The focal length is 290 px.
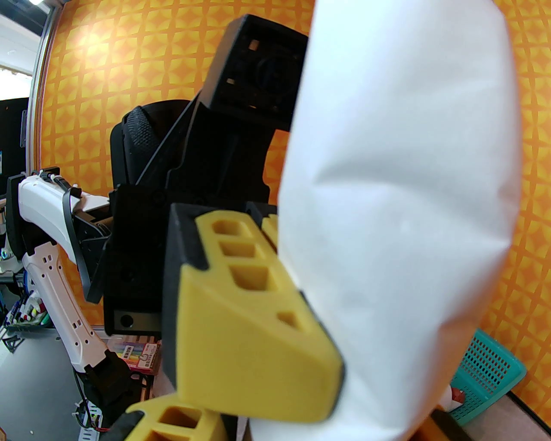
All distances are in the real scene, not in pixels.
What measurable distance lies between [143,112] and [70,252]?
15.9cm

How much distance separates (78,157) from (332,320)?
68.2 cm

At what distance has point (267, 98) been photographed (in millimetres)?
102

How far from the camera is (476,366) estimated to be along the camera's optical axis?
1.466ft

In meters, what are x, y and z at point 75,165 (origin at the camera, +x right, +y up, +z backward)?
(-0.462, 0.161, -0.513)

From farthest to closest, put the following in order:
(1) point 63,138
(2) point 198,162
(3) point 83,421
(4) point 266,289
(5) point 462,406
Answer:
(1) point 63,138
(5) point 462,406
(3) point 83,421
(2) point 198,162
(4) point 266,289

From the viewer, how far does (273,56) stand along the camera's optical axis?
94 mm

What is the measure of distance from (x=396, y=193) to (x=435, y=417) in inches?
2.46

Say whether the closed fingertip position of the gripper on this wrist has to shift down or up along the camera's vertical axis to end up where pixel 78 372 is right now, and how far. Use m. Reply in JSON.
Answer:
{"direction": "down", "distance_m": 0.165}

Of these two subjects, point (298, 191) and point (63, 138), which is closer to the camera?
point (298, 191)

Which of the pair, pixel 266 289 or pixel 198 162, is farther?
pixel 198 162

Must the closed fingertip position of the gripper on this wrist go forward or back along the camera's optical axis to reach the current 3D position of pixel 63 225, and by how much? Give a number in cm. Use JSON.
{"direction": "forward", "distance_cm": 12.8}

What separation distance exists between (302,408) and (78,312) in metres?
0.430

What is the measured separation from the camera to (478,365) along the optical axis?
0.444 meters

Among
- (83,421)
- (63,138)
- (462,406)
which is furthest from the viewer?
(63,138)

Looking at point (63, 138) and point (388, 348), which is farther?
point (63, 138)

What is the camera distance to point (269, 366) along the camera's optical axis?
0.047 m

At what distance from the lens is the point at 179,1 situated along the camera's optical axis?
461mm

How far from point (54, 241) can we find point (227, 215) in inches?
15.82

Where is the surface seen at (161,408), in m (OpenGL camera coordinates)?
(-0.032, -0.047, -0.063)

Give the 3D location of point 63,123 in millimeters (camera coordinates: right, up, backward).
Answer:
(-494, 259, -474)

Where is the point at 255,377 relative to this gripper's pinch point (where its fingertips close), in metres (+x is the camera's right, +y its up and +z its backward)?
(-0.006, 0.023, 0.042)

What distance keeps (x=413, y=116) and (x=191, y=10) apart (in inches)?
27.80

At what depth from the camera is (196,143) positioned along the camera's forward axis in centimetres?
11.8

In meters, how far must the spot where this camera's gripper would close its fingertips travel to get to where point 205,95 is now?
0.109

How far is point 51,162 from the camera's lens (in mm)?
489

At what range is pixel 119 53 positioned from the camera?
46.5 centimetres
